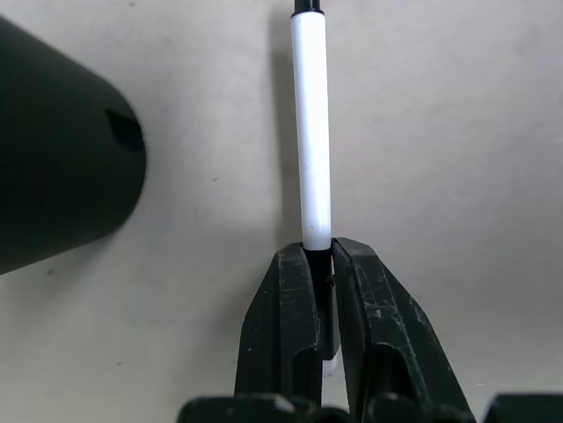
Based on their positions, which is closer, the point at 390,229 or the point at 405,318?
the point at 405,318

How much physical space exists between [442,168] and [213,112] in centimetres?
7.3

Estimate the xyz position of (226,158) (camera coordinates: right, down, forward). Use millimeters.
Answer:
(-17, -18, 110)

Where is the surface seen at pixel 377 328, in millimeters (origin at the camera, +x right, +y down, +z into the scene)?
(18, 21, 63)

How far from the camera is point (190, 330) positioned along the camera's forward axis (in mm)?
120

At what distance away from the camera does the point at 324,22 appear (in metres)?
0.09

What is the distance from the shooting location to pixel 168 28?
0.11 meters

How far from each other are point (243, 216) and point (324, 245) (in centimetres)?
3.0

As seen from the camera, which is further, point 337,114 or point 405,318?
point 337,114

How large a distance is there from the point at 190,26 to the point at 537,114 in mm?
108

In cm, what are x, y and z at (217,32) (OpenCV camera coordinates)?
(-2.0, -5.6, 10.6)

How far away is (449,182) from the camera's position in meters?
0.11

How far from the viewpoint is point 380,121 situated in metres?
0.10

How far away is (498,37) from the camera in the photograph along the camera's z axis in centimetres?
9.9

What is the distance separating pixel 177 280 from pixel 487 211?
103 millimetres

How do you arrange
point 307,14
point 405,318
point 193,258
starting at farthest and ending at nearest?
point 193,258, point 307,14, point 405,318

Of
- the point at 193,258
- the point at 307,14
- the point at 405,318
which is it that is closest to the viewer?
the point at 405,318

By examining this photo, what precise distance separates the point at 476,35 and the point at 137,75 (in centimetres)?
10.4

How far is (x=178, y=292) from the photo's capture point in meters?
0.12

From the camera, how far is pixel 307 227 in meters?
0.10

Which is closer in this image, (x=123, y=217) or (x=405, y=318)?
(x=405, y=318)

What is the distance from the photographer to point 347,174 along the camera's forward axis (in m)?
0.11
